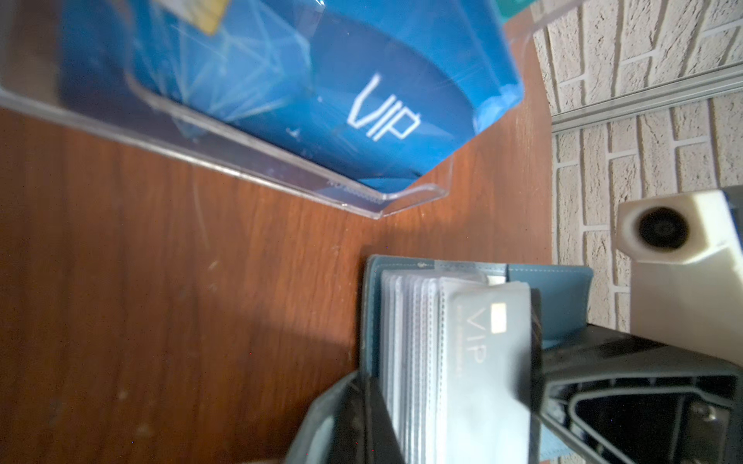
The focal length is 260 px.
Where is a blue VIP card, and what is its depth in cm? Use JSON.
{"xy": [367, 87], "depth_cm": 5.8}
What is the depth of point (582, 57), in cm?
48.0
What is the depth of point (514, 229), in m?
0.31
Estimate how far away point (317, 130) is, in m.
0.06
